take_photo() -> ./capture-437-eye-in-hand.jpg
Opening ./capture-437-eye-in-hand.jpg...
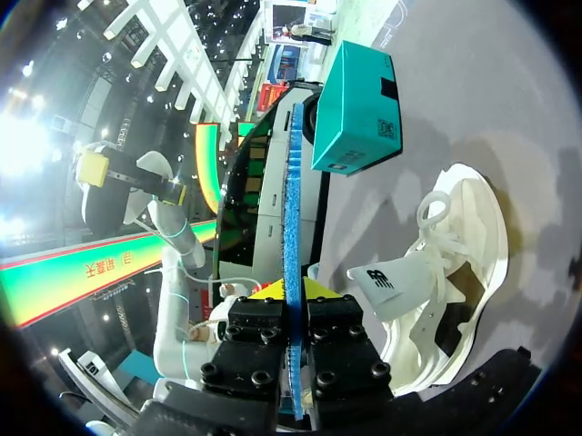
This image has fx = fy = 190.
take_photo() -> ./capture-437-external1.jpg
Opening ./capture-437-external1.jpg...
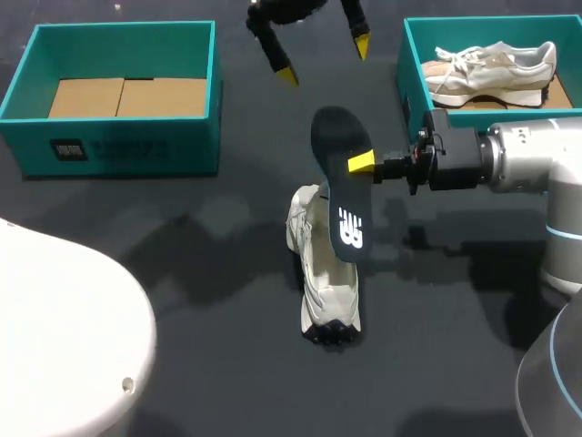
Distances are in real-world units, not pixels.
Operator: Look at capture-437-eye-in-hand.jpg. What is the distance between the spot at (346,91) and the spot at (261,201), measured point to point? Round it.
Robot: 2.4 meters or so.
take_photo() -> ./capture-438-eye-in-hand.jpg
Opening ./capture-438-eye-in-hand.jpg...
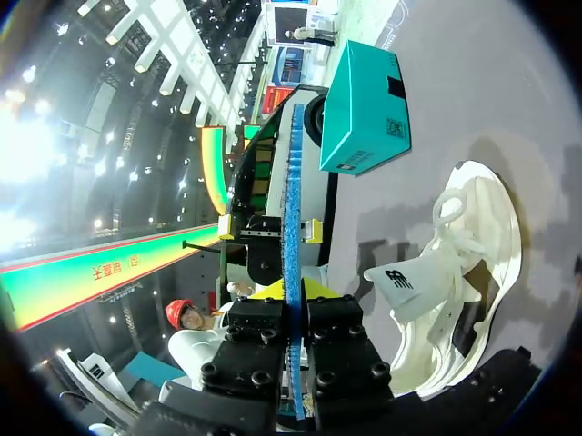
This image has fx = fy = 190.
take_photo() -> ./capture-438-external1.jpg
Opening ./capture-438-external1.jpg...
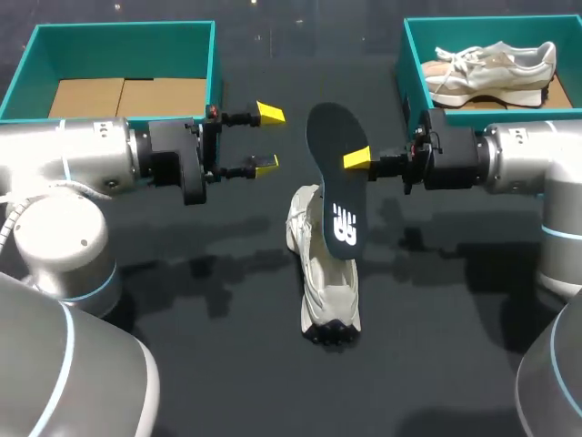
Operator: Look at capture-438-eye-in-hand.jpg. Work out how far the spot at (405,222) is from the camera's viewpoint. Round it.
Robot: Depth: 0.3 meters.
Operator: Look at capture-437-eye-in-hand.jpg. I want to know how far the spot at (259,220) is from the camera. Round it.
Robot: Close to 2.6 meters.
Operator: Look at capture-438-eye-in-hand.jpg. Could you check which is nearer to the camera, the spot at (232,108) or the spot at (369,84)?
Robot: The spot at (369,84) is closer.
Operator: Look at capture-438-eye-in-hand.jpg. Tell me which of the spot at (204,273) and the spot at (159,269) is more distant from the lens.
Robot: The spot at (204,273) sits farther back.
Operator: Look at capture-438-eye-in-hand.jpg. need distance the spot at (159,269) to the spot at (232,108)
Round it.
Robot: Looks like 6.1 meters.
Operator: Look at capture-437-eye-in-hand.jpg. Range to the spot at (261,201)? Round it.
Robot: It's 2.6 meters away.
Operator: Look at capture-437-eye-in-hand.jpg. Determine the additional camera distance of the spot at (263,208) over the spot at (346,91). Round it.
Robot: Close to 2.3 meters.
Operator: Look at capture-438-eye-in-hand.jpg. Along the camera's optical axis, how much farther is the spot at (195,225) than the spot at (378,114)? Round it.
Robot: Around 5.7 meters, I think.
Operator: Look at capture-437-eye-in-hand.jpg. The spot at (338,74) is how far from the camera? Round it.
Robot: About 0.5 meters from the camera.
